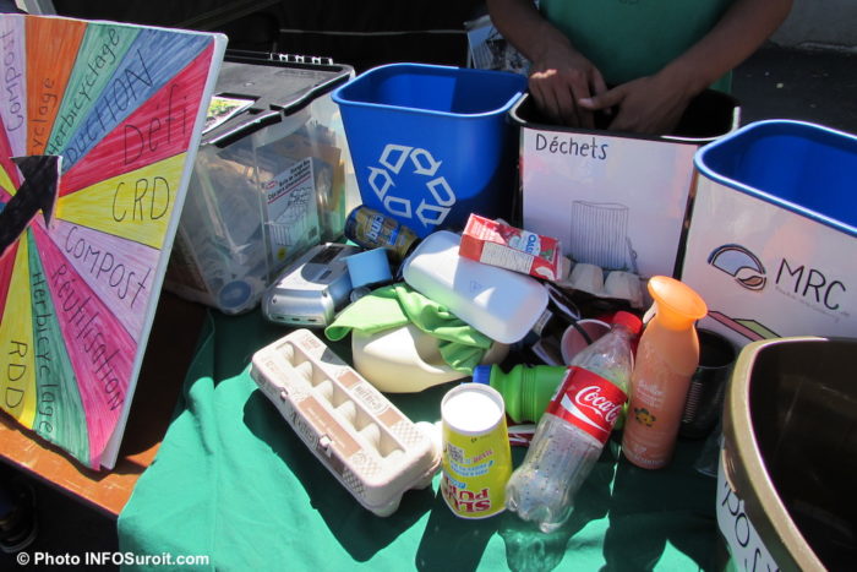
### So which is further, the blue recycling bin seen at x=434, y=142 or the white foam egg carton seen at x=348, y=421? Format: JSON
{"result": "blue recycling bin"}

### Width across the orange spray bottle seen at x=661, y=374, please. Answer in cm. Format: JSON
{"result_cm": 5.5}

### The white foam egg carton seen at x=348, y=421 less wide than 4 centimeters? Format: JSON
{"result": false}

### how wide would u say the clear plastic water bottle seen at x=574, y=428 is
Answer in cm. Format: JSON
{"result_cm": 6.7}

